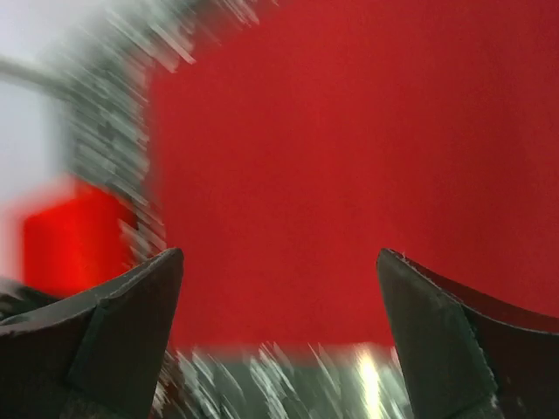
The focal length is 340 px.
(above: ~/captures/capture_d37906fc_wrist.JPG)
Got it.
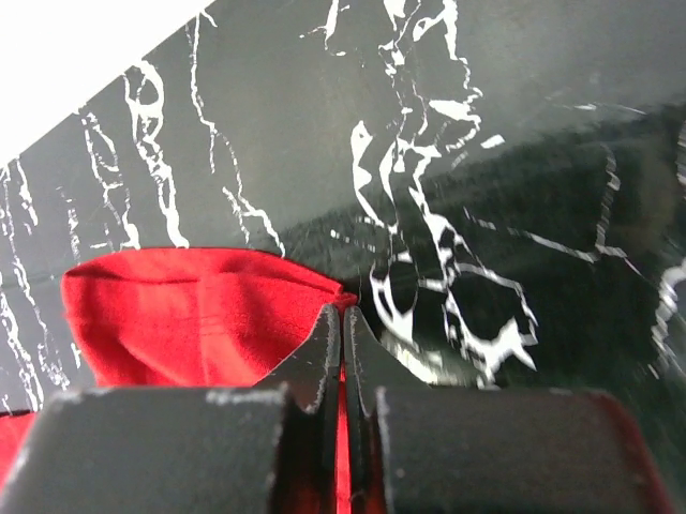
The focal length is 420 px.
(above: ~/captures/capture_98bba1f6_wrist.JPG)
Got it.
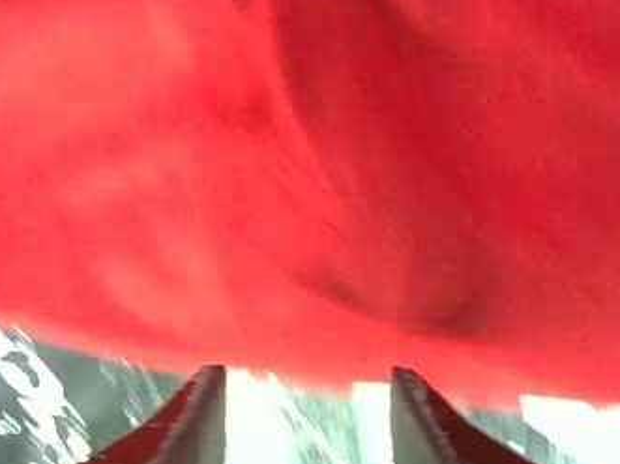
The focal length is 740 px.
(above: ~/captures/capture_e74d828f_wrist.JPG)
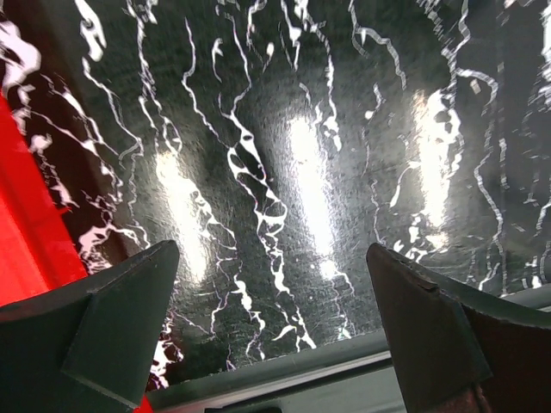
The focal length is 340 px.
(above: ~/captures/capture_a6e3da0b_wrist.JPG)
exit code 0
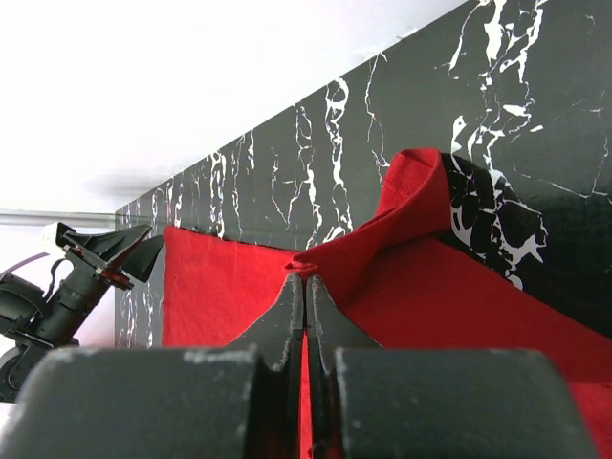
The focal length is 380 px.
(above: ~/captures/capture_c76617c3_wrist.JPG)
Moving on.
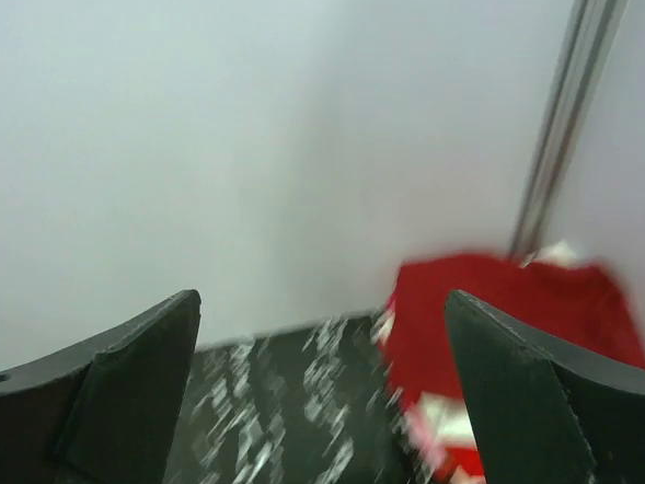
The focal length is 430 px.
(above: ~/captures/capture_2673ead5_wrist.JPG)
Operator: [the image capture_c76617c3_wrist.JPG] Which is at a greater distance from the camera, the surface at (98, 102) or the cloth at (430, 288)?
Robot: surface at (98, 102)
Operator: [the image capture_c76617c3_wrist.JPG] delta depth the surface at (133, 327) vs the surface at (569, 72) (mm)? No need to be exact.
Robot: 538
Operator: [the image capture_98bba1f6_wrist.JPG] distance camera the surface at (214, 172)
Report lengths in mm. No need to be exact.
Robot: 183
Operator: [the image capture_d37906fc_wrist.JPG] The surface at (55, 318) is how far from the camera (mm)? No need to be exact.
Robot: 77
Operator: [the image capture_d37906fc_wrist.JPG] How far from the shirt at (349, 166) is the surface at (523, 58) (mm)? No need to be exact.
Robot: 182
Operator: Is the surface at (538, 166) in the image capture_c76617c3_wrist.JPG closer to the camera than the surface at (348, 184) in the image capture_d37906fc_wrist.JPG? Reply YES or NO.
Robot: YES
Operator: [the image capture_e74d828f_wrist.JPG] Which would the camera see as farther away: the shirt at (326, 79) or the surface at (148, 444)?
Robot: shirt at (326, 79)
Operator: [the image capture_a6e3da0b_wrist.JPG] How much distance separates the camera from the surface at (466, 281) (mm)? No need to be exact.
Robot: 312
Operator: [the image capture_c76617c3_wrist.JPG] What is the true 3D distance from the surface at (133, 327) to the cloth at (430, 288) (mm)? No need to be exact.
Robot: 676
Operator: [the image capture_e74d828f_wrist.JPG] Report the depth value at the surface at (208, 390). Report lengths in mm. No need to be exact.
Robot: 128
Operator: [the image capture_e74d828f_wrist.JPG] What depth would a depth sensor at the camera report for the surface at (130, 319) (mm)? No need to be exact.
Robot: 185
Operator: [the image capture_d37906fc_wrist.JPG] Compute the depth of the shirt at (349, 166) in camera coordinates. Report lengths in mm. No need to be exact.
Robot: 381
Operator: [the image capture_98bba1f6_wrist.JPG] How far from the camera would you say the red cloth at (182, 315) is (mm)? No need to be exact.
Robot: 196
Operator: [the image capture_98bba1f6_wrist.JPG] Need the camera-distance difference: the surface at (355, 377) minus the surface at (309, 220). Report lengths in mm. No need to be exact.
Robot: -74
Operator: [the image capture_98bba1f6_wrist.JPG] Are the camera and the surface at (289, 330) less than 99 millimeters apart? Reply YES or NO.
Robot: NO
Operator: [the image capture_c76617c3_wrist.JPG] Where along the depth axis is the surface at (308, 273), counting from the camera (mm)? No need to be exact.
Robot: 147
